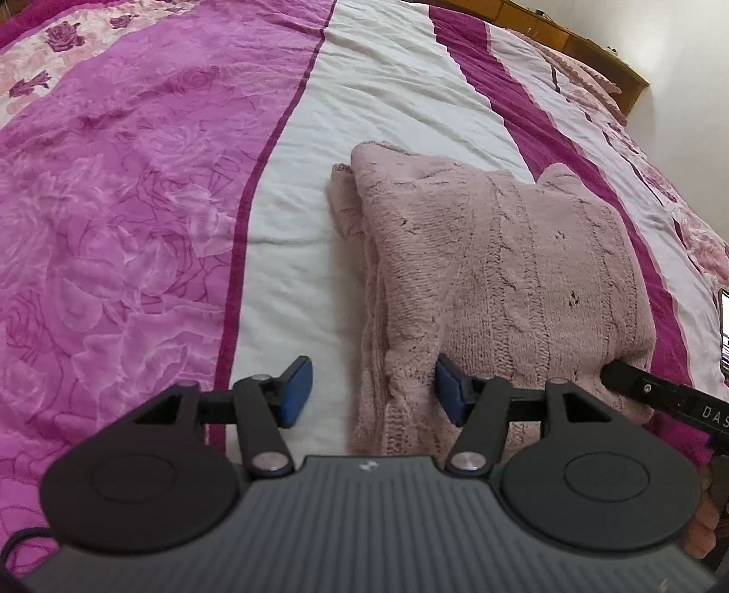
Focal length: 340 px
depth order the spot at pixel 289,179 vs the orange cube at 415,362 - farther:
Not in this picture
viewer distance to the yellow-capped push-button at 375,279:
Not in this picture
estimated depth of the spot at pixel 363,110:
352 mm
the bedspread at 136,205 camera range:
192 mm
